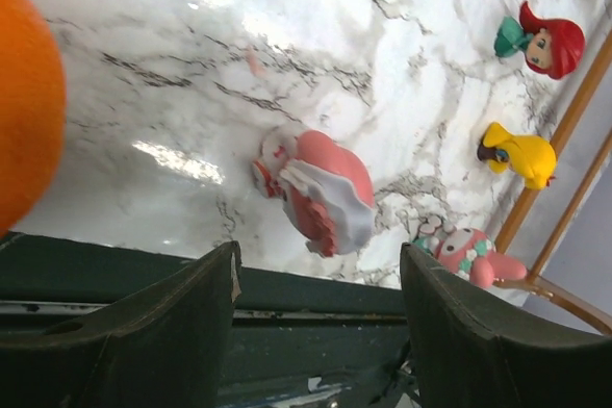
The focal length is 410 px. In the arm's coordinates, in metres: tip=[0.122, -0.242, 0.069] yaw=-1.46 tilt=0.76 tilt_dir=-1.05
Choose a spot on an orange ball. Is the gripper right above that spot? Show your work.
Orange ball: pixel (33, 99)
Going straight down, the gripper lands at: (234, 188)
Offset right in the image ≈ -0.064 m
Offset up in the image ≈ 0.070 m
Image right, in the arm's axes = (cos(yaw), sin(yaw)) = (cos(-1.46), sin(-1.46)) = (0.111, -0.994)
Image up, in the arm's axes = (-sin(yaw), cos(yaw)) = (0.994, 0.111)
Move = offset right × image right + offset up × image up = -0.064 × (0.111, -0.994) + 0.070 × (0.994, 0.111) = (0.062, 0.071) m
New position = tip + move = (0.122, -0.242) + (0.062, 0.071) = (0.184, -0.171) m
Distance to move = √(0.062² + 0.071²) = 0.094 m
Lined up (within 0.02 m)? 0.094 ≥ 0.02, so no
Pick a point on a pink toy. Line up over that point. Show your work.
Pink toy: pixel (465, 251)
Going straight down, the gripper lands at: (234, 188)
Offset right in the image ≈ 0.144 m
Offset up in the image ≈ -0.091 m
Image right, in the arm's axes = (cos(yaw), sin(yaw)) = (cos(-1.46), sin(-1.46)) = (0.111, -0.994)
Image up, in the arm's axes = (-sin(yaw), cos(yaw)) = (0.994, 0.111)
Move = offset right × image right + offset up × image up = 0.144 × (0.111, -0.994) + (-0.091) × (0.994, 0.111) = (-0.074, -0.153) m
New position = tip + move = (0.122, -0.242) + (-0.074, -0.153) = (0.048, -0.395) m
Distance to move = √((-0.074)² + (-0.153)²) = 0.170 m
Lined up already (within 0.02 m)? 0.170 ≥ 0.02, so no
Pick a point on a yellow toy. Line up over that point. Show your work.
Yellow toy: pixel (526, 154)
Going straight down, the gripper lands at: (234, 188)
Offset right in the image ≈ 0.208 m
Offset up in the image ≈ -0.038 m (measured in the arm's xy plane; from this camera angle, the point appears above the landing spot)
Image right, in the arm's axes = (cos(yaw), sin(yaw)) = (cos(-1.46), sin(-1.46)) = (0.111, -0.994)
Image up, in the arm's axes = (-sin(yaw), cos(yaw)) = (0.994, 0.111)
Move = offset right × image right + offset up × image up = 0.208 × (0.111, -0.994) + (-0.038) × (0.994, 0.111) = (-0.015, -0.211) m
New position = tip + move = (0.122, -0.242) + (-0.015, -0.211) = (0.107, -0.453) m
Distance to move = √((-0.015)² + (-0.211)²) = 0.212 m
Lined up already (within 0.02 m)? 0.212 ≥ 0.02, so no
